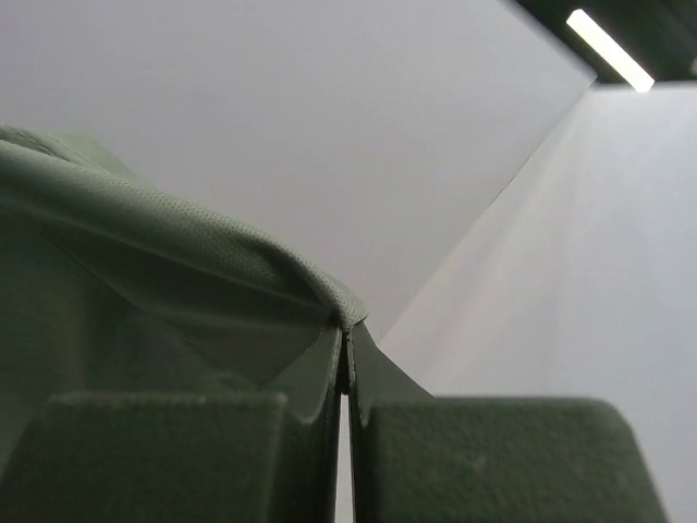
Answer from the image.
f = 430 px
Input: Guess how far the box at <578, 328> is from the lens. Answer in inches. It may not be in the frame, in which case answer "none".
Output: none
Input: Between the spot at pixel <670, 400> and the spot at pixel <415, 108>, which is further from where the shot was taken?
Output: The spot at pixel <415, 108>.
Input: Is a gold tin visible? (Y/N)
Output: N.
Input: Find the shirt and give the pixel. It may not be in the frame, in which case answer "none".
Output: <163, 240>
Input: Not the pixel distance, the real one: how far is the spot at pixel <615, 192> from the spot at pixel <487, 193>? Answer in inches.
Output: 10 in.
